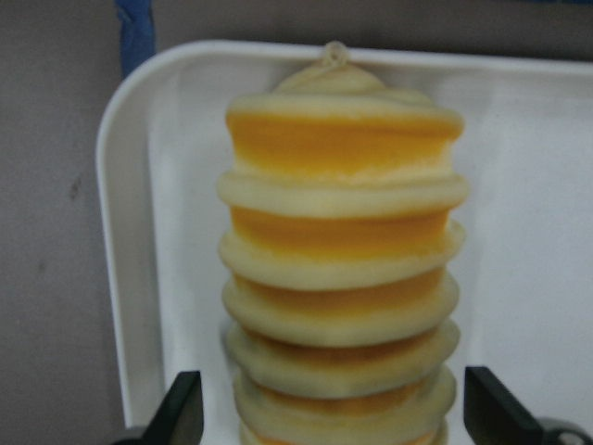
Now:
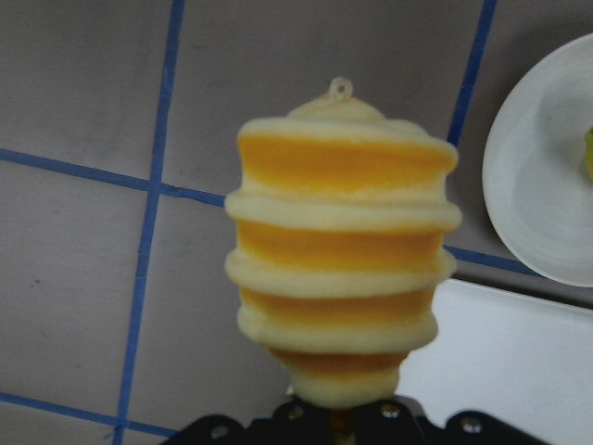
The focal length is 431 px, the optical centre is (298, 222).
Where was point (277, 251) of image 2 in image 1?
moved
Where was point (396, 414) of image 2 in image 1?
on the gripper
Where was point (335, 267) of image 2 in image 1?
moved
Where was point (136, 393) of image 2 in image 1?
out of view
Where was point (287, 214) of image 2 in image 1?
moved
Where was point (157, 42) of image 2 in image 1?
out of view
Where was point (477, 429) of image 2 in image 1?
on the gripper
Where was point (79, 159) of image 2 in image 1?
out of view
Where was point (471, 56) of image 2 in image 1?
out of view
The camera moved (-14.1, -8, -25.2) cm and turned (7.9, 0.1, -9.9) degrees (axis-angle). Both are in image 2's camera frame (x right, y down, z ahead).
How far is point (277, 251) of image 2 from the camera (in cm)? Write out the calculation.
Same point in image 1: it moved, so can't triangulate
Estimated depth: about 10.9 cm
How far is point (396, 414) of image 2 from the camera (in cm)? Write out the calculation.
Same point in image 1: it moves with the camera, so can't triangulate
Estimated depth: about 11.2 cm
